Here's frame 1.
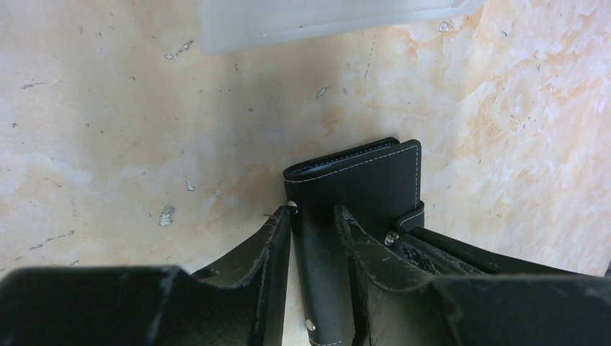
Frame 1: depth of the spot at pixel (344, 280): 99 millimetres.
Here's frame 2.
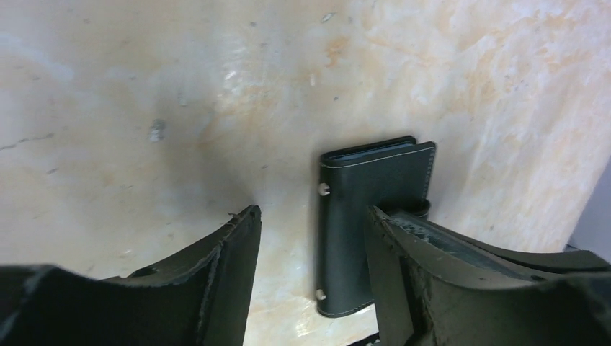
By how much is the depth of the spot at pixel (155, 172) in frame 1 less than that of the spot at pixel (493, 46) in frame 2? 88 millimetres.
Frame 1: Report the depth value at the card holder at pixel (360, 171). 151 millimetres.
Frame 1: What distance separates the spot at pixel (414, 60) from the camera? 168 millimetres.
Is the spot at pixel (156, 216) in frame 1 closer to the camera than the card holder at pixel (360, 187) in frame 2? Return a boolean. True
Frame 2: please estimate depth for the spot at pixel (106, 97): 104 millimetres.
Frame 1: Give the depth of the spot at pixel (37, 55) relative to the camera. 94 millimetres.
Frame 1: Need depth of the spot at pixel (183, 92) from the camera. 117 millimetres.
